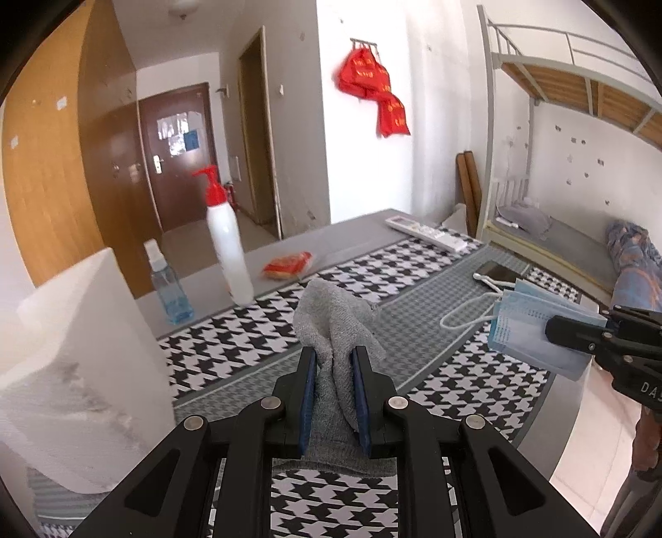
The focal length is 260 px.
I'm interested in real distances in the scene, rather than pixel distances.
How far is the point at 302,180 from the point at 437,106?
120.4cm

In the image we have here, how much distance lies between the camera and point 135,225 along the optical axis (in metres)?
1.57

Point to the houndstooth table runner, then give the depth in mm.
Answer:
(232, 344), 288 mm

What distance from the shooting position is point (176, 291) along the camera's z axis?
0.31 metres

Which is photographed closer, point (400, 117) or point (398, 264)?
point (398, 264)

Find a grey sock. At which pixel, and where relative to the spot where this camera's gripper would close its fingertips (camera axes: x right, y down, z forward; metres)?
(333, 327), offset (0.001, -0.015, -0.004)

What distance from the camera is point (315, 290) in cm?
15.2

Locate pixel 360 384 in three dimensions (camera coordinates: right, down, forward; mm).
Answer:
(10, 36, 90)

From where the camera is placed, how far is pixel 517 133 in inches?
55.87

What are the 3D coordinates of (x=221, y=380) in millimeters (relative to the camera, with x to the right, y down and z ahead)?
(-120, 100, 243)

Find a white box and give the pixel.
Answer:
[79, 373]

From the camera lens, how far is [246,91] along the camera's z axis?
1.88m

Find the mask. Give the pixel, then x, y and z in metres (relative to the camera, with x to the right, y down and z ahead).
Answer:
[534, 331], at (0.134, 0.029, 0.128)

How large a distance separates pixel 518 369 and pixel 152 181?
3850mm

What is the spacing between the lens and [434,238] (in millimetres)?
457

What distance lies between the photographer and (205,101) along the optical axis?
8.034 feet

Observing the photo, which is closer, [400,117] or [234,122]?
[400,117]

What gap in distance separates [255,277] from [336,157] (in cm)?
112.2

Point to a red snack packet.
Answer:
(288, 265)

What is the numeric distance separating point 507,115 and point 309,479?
251.7cm

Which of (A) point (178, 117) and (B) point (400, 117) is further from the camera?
(A) point (178, 117)

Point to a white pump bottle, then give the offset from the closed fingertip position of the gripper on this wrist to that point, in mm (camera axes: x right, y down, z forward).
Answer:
[228,248], offset (-130, -83, 166)

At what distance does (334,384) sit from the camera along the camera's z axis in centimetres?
10.9
